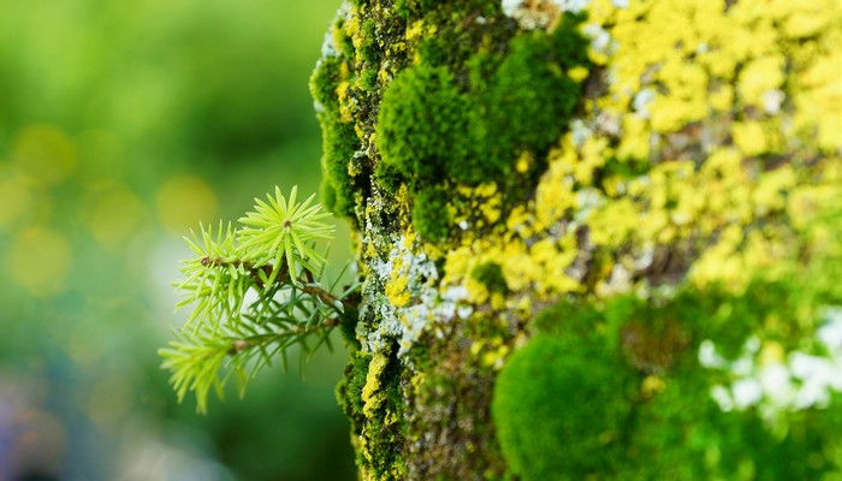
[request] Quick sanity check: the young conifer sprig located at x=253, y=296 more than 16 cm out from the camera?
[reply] yes
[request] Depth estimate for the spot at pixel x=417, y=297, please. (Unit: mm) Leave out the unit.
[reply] 213
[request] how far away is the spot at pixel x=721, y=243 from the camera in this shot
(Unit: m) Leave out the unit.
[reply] 0.178
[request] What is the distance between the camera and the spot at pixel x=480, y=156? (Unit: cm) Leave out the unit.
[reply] 20.1
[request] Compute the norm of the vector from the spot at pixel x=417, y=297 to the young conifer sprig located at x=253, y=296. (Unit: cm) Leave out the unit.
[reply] 6.2
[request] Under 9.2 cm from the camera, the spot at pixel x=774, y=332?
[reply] no
